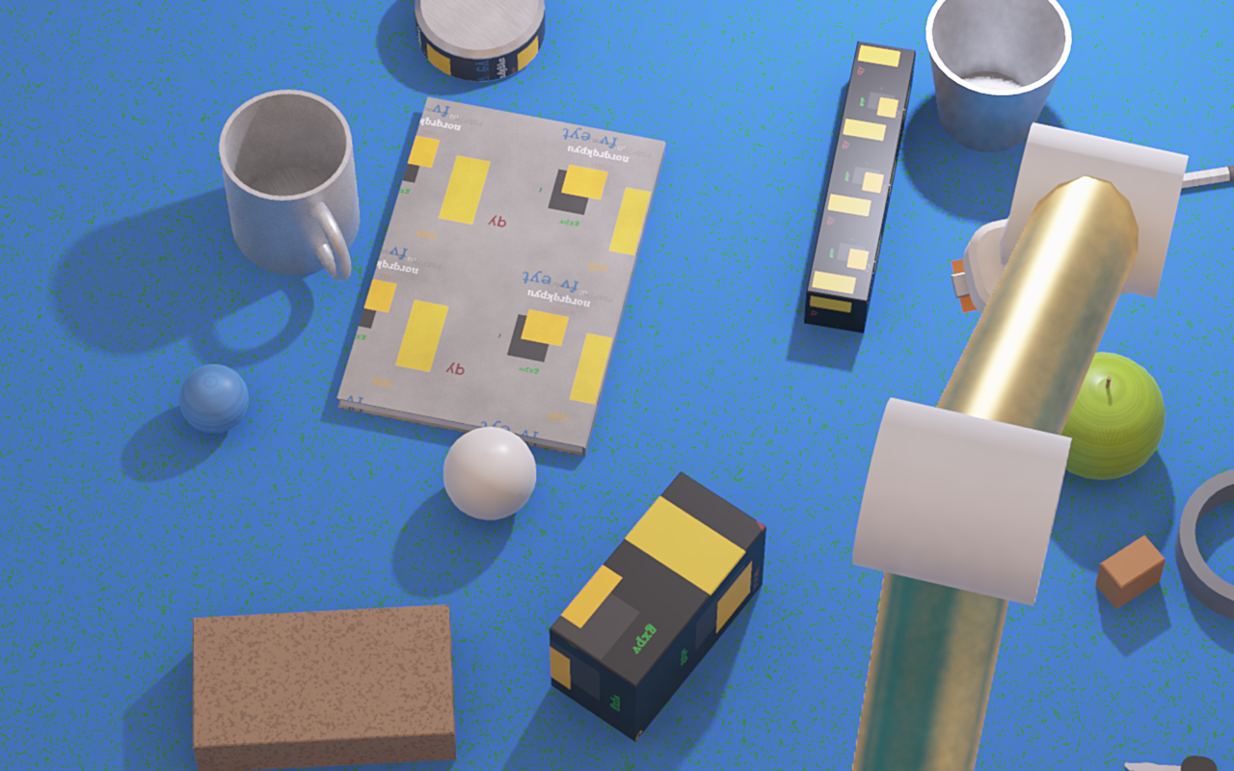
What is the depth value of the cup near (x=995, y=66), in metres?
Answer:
2.51 m
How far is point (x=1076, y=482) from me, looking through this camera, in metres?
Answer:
2.37 m
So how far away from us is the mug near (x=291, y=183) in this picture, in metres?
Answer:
2.47 m
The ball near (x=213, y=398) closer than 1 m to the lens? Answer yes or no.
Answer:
no
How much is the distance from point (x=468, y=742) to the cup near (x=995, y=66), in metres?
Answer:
0.59 m
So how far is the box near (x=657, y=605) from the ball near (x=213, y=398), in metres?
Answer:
0.32 m
